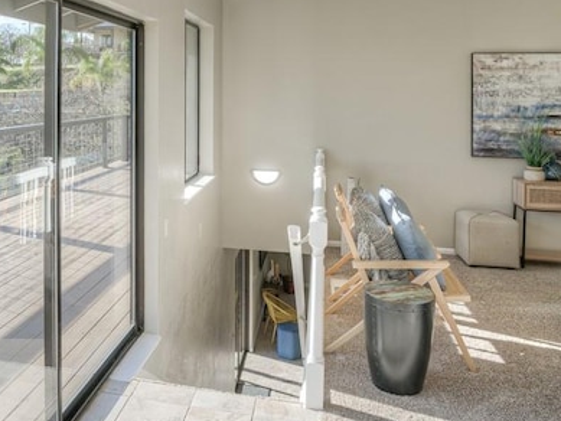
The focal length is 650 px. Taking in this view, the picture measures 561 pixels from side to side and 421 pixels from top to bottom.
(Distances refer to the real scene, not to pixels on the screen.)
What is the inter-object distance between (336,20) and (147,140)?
3213 millimetres

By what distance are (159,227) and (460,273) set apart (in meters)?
3.05

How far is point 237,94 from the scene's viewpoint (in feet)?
22.0

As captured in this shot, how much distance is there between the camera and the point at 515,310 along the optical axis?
4.94 meters

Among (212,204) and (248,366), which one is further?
(248,366)

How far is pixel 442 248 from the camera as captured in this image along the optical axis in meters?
6.68

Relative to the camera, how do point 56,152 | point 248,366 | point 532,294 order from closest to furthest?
point 56,152 → point 532,294 → point 248,366

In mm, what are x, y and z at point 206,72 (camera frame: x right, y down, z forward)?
(-707, -1311, 6194)

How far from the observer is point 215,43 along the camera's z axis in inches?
247

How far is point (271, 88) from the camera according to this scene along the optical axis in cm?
667

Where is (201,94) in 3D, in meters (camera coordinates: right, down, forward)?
(-0.77, -1.12, 6.25)

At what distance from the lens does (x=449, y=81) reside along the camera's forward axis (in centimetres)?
651

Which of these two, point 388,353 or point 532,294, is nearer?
point 388,353

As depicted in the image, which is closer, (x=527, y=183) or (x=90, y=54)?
(x=90, y=54)

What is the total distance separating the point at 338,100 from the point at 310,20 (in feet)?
2.71

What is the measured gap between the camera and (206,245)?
6018mm

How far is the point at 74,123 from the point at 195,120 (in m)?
3.21

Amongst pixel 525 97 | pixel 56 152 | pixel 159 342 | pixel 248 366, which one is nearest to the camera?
pixel 56 152

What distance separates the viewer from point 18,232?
243 centimetres

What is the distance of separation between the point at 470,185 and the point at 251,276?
114 inches

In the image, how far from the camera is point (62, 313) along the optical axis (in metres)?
2.90

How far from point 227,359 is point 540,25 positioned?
4.57 m

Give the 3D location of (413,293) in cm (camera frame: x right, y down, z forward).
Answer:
(69, 44, 345)
